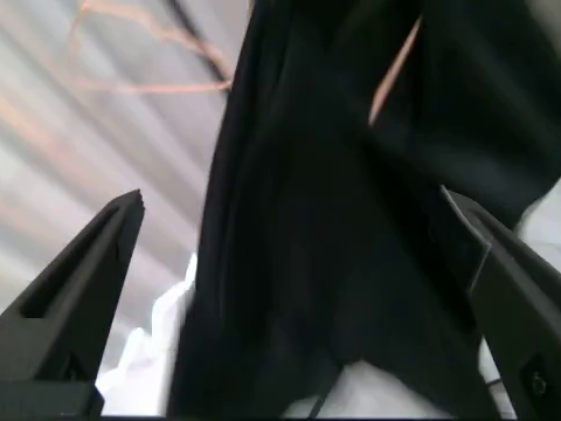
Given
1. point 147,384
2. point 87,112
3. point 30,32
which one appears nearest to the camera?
point 30,32

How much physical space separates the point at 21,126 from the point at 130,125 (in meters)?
0.315

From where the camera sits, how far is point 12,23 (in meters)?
0.843

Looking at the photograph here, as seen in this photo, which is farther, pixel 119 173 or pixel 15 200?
pixel 119 173

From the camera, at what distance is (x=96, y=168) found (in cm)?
111.3

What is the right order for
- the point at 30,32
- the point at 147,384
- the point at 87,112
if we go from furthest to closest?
the point at 147,384 → the point at 87,112 → the point at 30,32

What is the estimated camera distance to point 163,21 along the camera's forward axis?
3.683 ft

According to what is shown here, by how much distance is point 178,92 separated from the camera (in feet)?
4.221

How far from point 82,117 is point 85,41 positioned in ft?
0.661

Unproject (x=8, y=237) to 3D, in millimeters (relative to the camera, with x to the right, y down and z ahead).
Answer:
(-713, 72, 943)

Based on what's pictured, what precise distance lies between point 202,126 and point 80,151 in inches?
18.88

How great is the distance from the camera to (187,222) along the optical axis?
4.791ft

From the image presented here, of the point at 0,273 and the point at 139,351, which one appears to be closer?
the point at 0,273

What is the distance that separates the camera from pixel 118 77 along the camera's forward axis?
1.079 m

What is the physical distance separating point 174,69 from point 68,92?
36.4 centimetres

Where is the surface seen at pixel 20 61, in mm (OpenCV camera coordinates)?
(-629, -362, 874)

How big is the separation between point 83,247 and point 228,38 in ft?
4.212

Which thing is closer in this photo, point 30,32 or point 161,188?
point 30,32

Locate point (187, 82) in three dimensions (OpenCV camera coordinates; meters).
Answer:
(-0.321, -0.441, 1.292)

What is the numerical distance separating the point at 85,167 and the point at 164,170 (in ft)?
0.981

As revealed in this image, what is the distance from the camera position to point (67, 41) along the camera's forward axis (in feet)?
3.091

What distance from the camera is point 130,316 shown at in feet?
4.392

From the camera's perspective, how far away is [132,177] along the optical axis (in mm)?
1227
